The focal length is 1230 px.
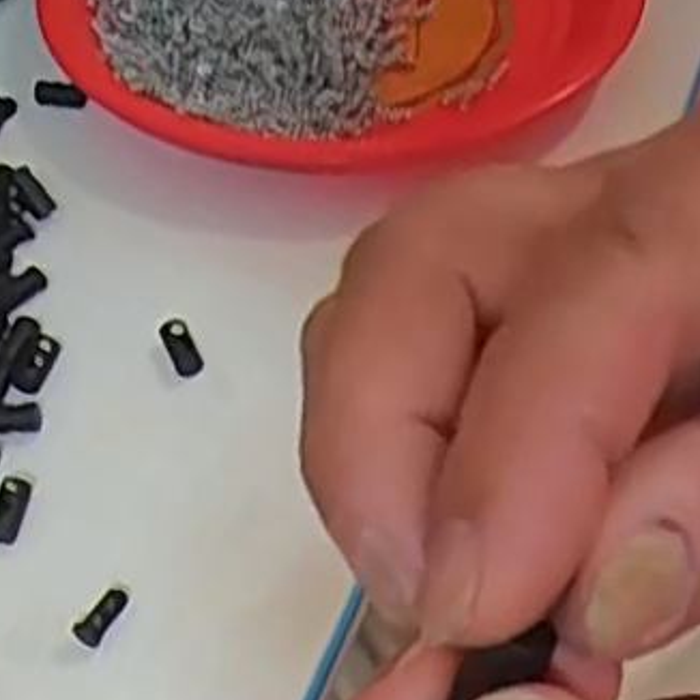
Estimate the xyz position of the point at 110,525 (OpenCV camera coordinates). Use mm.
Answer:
(-68, 50, 351)

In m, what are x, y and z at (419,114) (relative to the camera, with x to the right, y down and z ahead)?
(0.026, -0.088, 0.468)

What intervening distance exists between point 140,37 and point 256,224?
0.11 metres

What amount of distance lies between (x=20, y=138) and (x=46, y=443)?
0.489 ft

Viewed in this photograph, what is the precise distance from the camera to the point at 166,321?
395 millimetres

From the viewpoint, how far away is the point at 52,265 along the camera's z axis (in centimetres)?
42.3

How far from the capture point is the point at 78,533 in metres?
0.35

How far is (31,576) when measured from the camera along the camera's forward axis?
342 millimetres

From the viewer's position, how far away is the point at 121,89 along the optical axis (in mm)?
447

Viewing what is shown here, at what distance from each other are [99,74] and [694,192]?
352 mm

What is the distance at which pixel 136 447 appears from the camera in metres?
0.37

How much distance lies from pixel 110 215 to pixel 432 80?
0.14 m

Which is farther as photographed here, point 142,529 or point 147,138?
point 147,138

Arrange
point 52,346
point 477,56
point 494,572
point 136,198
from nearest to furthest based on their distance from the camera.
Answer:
1. point 494,572
2. point 52,346
3. point 136,198
4. point 477,56

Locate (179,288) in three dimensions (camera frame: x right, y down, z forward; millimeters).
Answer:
(-56, -20, 407)

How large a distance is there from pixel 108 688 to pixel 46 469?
2.89 inches

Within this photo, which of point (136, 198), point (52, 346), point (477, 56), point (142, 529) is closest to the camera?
point (142, 529)

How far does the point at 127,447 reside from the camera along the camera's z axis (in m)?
0.37

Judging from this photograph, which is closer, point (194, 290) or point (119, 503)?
point (119, 503)

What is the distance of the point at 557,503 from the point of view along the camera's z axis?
12.2 cm

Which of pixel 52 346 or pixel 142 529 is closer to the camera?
pixel 142 529

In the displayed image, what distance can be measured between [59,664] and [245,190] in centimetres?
17.9

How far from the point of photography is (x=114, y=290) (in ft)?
1.34
